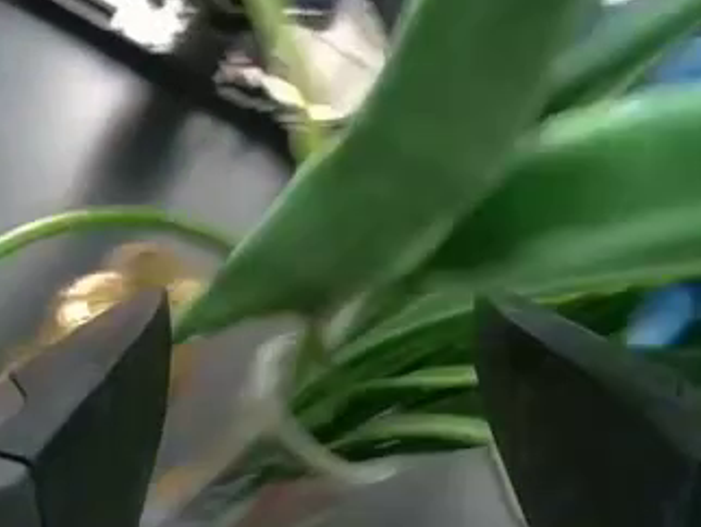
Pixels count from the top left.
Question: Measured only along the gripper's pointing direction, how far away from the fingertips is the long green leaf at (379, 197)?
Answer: About 1.7 centimeters.

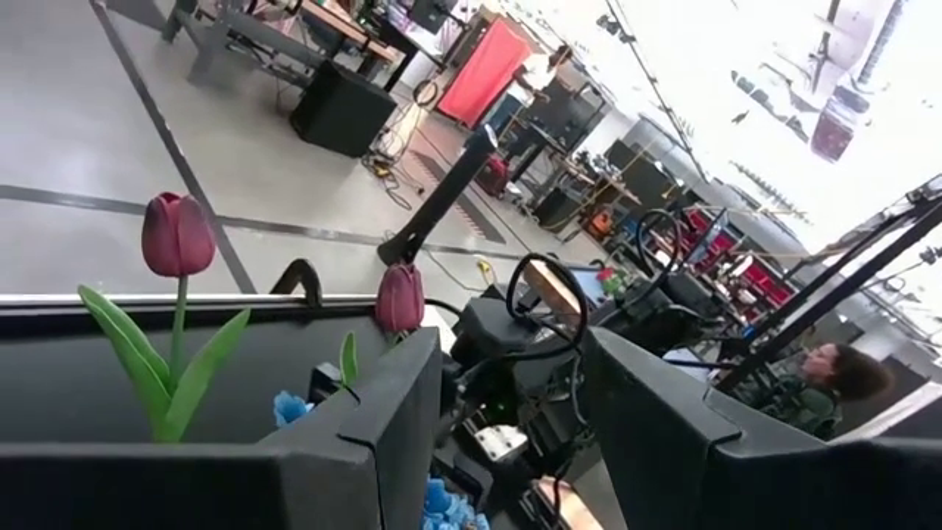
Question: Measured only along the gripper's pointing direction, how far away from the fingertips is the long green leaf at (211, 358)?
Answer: About 16.2 centimeters.

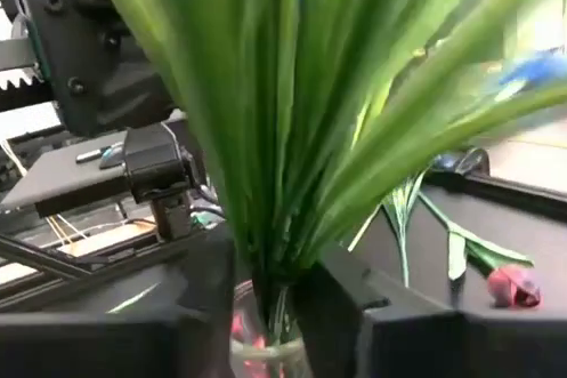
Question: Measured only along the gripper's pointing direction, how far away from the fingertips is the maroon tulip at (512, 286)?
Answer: About 13.6 centimeters.

